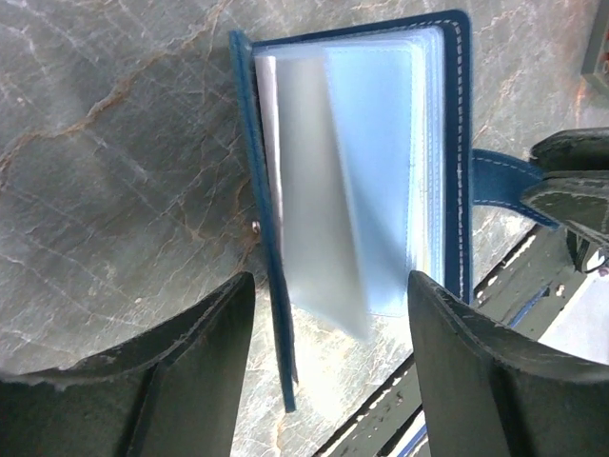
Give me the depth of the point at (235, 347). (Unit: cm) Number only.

12.0

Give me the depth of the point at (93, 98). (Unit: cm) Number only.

13.1

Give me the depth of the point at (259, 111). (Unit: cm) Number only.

15.5

